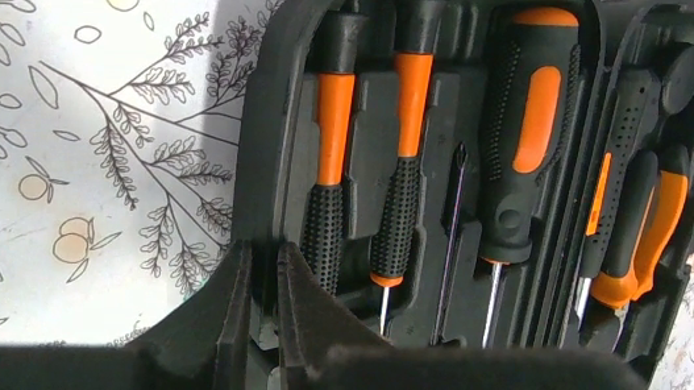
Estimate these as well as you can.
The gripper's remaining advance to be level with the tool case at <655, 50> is 13 cm.
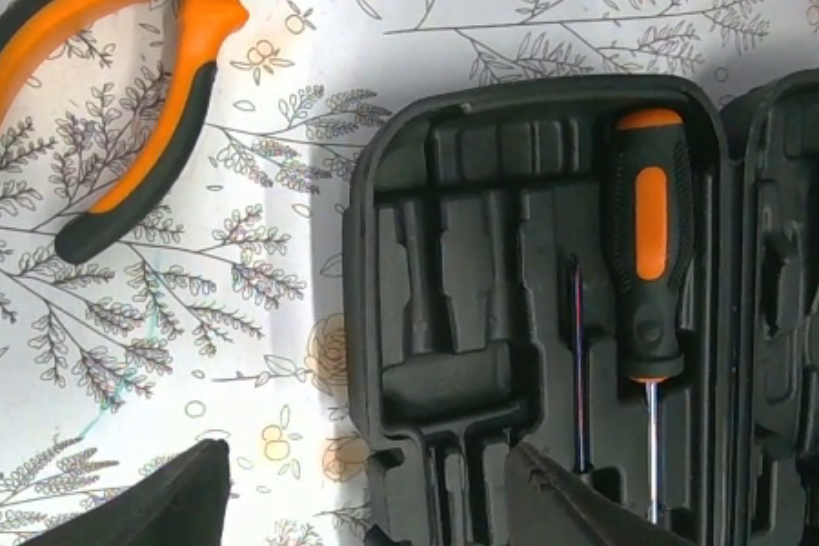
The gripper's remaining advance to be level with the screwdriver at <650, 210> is 12 cm.
